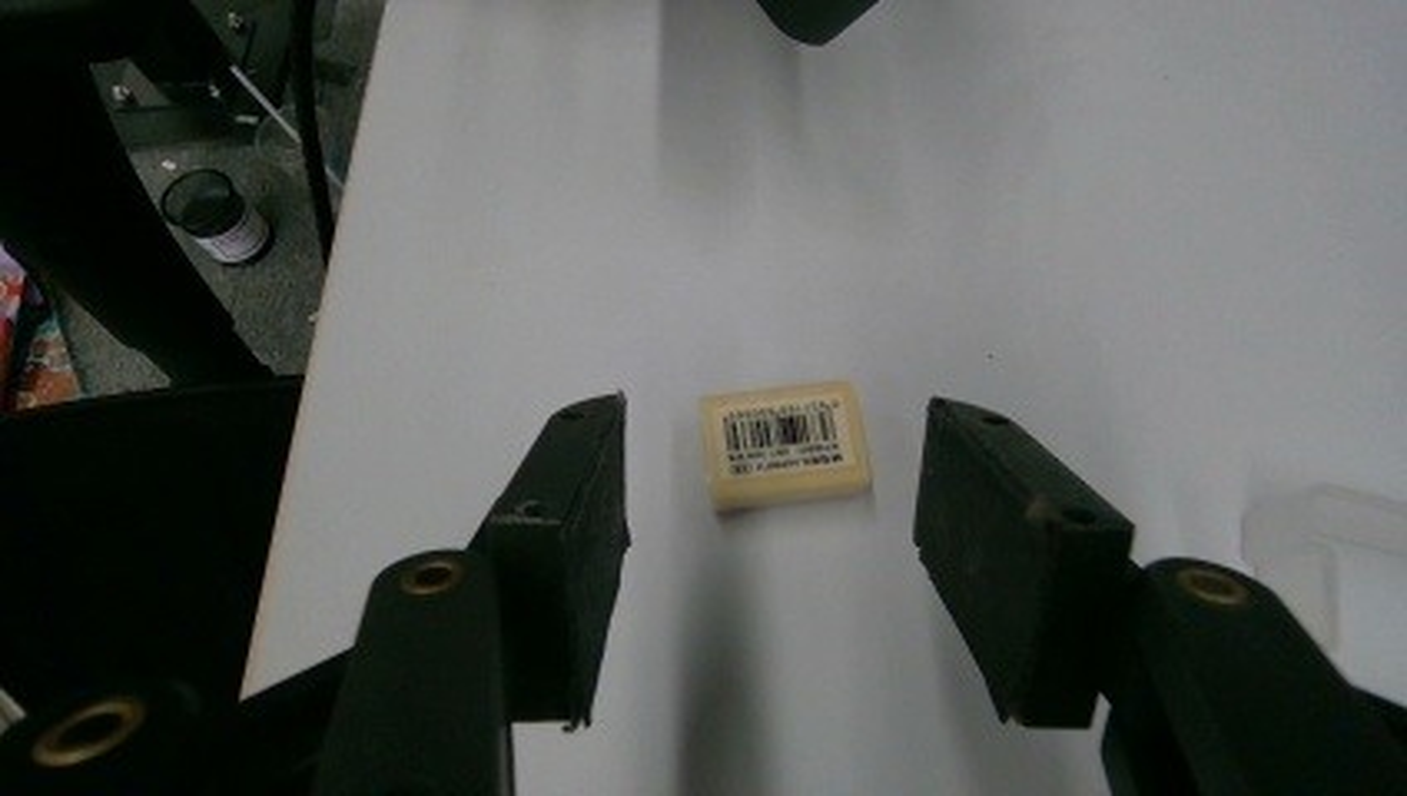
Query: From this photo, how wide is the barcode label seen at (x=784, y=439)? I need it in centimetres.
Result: 1.5 cm
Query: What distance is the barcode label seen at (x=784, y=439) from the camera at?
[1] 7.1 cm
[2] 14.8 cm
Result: 2
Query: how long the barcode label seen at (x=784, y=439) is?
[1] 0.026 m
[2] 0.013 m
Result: 1
